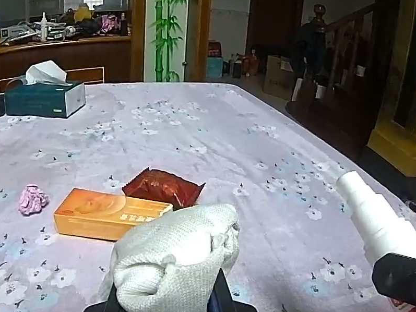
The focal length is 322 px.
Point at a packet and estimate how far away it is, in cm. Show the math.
Pixel: (163, 186)
Edge pixels: (131, 179), (198, 197)
Apparent size = √((198 − 131)² + (197 − 179)²) = 69 px
Physical size ≈ 7.1 cm
Depth = focal length × physical size ÷ apparent size = 322 × 7.1 ÷ 69 = 33.1 cm
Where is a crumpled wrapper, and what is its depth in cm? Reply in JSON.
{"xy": [32, 199], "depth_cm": 30.9}
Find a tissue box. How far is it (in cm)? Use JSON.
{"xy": [44, 98], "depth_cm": 54.4}
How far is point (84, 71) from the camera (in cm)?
109.2
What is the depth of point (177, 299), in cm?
9.5
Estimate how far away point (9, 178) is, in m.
0.372
